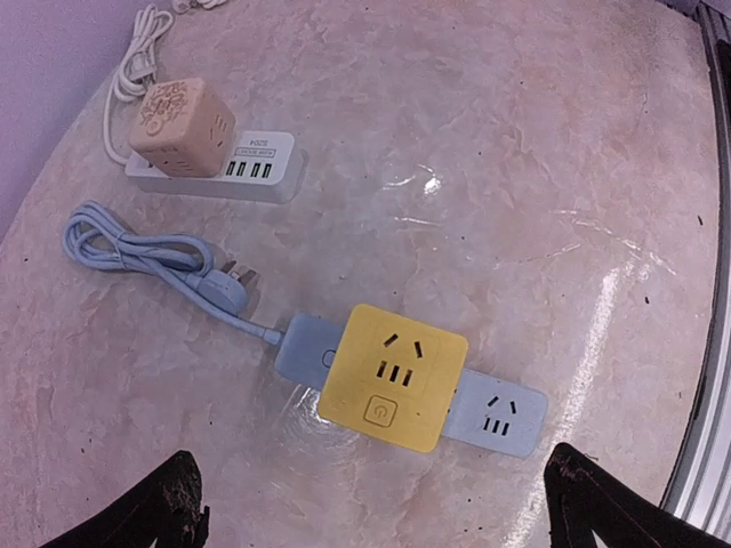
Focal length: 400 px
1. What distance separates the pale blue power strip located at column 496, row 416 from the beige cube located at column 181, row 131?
approximately 271 millimetres
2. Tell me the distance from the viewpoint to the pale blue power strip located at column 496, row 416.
approximately 227 millimetres
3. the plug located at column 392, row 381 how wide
approximately 57 millimetres
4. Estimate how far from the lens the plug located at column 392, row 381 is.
approximately 183 millimetres
